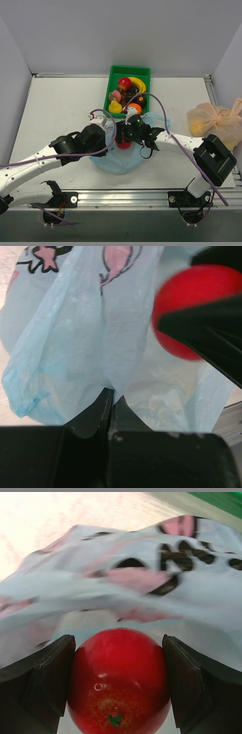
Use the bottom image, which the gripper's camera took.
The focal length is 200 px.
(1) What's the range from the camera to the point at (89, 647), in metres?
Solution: The z-distance from the camera to the point at (89, 647) is 0.119 m.
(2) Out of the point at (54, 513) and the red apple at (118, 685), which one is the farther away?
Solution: Between the point at (54, 513) and the red apple at (118, 685), the one lying at greater depth is the point at (54, 513).
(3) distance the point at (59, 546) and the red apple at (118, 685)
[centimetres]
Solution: The actual distance between the point at (59, 546) and the red apple at (118, 685) is close to 19.2 cm.
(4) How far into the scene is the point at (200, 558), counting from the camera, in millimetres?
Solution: From the lens, the point at (200, 558) is about 189 mm away.
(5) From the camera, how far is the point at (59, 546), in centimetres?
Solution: The distance from the camera to the point at (59, 546) is 23.6 cm.
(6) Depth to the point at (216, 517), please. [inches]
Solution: The range from the camera to the point at (216, 517) is 7.5 in.
